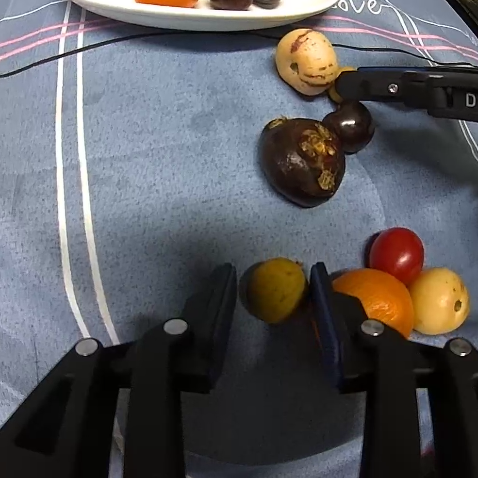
Q: If the yellow-green fruit at (275, 290) slid steadily leftward across the picture while the pale yellow fruit at (438, 300) stayed put, would their side-to-side gap shrink at first?
A: no
Q: In standard image coordinates, where y grows downward, which of the glossy dark plum or the pale yellow fruit at (438, 300) has the larger y value?
A: the pale yellow fruit
Q: To set a cup down right next to the red tomato at (396, 253), which side of the image should it go on, right or left?
A: right
Q: If the arm must grab whichever item is horizontally nearer the right edge of the image, which does it take, the pale yellow fruit at (438, 300) or the glossy dark plum?
A: the pale yellow fruit
Q: Tapping the glossy dark plum on its right side as the camera sees it: will that move the glossy dark plum away from the yellow-green fruit at (275, 290)?
A: no
Q: If the red tomato at (396, 253) should be pushed toward the rough dark fruit at (301, 161), do the fingers go on its right or left side in the camera image?
A: right
